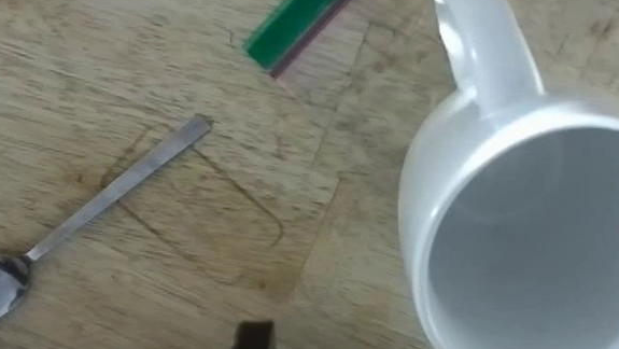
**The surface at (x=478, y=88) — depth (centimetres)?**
Somewhere near 23.3cm.

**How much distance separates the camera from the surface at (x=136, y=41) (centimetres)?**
31.3cm, roughly.

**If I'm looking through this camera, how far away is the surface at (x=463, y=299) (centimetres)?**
The camera is 26.8cm from the surface at (x=463, y=299).

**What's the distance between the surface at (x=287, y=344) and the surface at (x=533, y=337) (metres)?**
It comes to 0.130m.

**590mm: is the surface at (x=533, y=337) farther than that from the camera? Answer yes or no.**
no

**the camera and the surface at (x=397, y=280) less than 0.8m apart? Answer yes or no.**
yes

